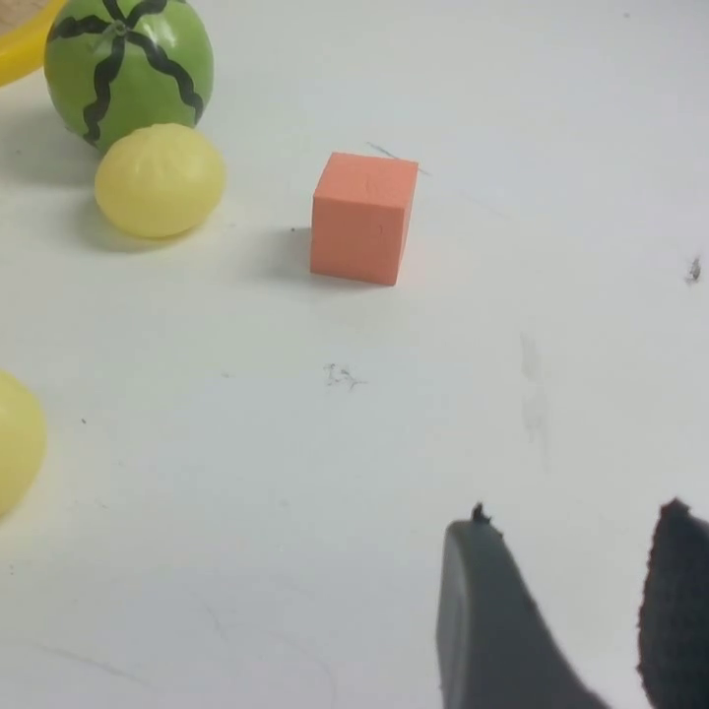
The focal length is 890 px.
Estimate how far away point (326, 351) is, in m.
0.318
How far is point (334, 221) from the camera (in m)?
0.330
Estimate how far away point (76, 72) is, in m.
0.372
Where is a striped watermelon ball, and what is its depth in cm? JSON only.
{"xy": [128, 60], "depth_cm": 36.5}
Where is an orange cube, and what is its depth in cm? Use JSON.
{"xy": [364, 193], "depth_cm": 32.4}
